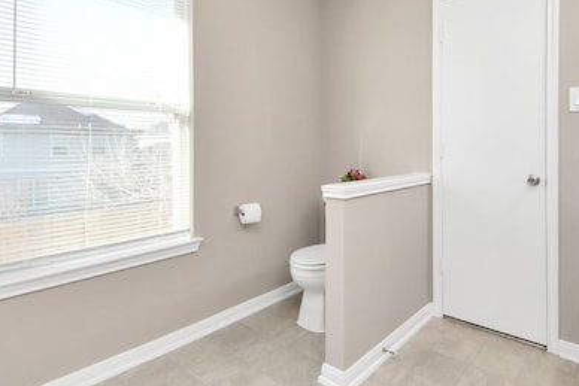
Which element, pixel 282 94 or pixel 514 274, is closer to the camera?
pixel 514 274

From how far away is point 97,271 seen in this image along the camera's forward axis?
79.1 inches

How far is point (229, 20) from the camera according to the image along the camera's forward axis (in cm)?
231

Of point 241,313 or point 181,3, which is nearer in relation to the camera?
point 181,3

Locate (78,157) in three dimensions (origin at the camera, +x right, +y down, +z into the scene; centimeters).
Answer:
(-98, -20, 196)

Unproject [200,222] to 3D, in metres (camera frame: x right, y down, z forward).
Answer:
(-0.50, 0.15, 2.36)

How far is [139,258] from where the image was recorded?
7.01 feet

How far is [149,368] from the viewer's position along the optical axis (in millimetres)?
2128

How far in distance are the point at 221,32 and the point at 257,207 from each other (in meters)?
1.15

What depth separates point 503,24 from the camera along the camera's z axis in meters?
1.79

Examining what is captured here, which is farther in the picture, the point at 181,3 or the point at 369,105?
the point at 369,105

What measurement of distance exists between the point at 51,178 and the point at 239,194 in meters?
0.98

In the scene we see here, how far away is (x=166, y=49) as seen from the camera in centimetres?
216

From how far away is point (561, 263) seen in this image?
1764 millimetres

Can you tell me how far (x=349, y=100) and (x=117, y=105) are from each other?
1.53m

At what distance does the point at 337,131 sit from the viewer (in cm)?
285

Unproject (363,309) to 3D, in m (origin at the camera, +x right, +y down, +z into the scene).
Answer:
(0.39, 0.57, 1.88)

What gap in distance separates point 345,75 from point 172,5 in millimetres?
1263

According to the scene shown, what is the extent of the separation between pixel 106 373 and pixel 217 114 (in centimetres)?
144

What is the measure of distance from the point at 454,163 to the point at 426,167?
214 mm

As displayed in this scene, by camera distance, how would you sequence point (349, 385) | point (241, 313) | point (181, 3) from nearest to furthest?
point (349, 385), point (181, 3), point (241, 313)

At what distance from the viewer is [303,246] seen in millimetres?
2963

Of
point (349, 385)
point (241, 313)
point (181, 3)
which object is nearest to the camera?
point (349, 385)
